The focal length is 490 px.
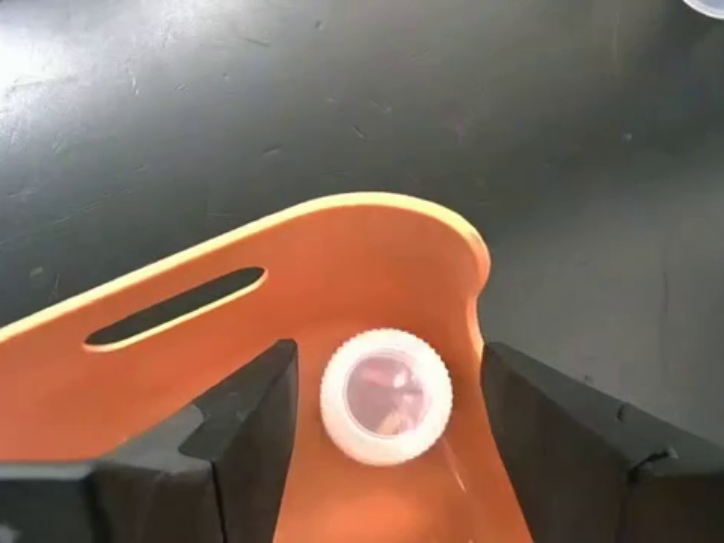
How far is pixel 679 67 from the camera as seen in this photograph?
0.769 feet

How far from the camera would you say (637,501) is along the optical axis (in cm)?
5.8

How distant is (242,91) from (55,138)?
86mm

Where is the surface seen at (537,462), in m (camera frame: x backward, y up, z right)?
(-0.081, -0.032, 0.029)

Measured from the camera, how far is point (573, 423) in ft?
0.23

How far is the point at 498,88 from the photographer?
228mm

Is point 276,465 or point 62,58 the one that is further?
point 62,58

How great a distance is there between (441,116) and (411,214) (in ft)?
0.36

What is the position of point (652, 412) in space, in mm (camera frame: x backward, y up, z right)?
(-186, -54, 110)

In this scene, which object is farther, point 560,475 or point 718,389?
point 718,389

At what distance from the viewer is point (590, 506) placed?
0.07 m

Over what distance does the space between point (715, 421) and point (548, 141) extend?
130 mm

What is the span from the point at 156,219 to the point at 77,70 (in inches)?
3.52

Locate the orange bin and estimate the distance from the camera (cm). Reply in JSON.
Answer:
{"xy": [163, 355], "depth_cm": 15.2}

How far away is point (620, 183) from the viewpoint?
0.707 feet

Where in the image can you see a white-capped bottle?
(385, 397)

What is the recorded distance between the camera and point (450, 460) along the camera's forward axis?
0.562ft

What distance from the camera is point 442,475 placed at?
0.17 metres

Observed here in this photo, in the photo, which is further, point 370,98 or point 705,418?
point 370,98
